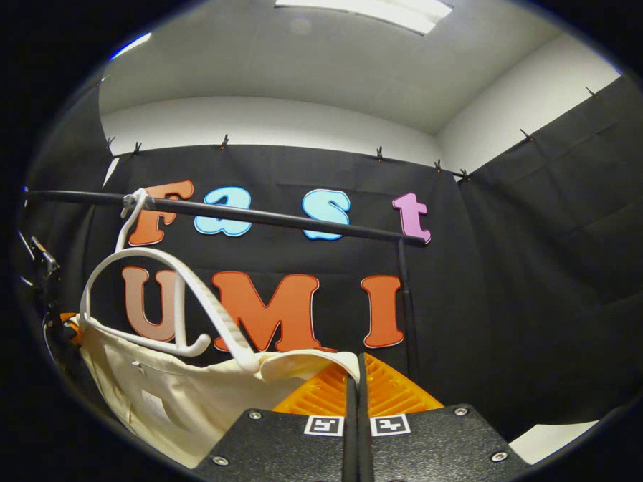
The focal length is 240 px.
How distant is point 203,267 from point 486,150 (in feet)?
6.445

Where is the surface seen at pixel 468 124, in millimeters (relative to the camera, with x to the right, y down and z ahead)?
(1231, -1186, 1456)

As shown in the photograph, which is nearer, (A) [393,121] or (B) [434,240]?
(B) [434,240]

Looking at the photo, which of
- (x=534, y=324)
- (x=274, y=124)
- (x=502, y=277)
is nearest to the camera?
(x=534, y=324)

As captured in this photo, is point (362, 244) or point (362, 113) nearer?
point (362, 244)

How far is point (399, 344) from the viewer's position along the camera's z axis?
0.739m

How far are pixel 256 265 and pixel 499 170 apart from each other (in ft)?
4.467

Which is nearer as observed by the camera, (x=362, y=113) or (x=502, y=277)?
(x=502, y=277)

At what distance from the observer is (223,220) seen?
85.3 cm

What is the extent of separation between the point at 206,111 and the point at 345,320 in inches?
85.36

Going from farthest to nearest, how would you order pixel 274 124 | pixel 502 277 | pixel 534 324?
pixel 274 124
pixel 502 277
pixel 534 324

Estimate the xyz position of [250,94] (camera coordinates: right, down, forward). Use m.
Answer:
(-0.741, -1.569, 1.690)

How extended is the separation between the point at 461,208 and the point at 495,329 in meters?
0.769

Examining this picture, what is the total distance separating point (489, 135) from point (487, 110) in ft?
0.980

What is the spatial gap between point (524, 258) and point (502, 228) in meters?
0.229

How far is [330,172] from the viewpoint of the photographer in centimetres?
101.5

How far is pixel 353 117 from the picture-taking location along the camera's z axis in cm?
186.3

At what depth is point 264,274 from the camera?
0.808m

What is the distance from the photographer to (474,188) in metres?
1.125

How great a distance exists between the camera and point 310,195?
37.04 inches

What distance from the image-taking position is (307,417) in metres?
0.064

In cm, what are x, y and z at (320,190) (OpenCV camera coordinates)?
(-1.0, -24.6, 96.0)

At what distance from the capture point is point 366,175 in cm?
104.3
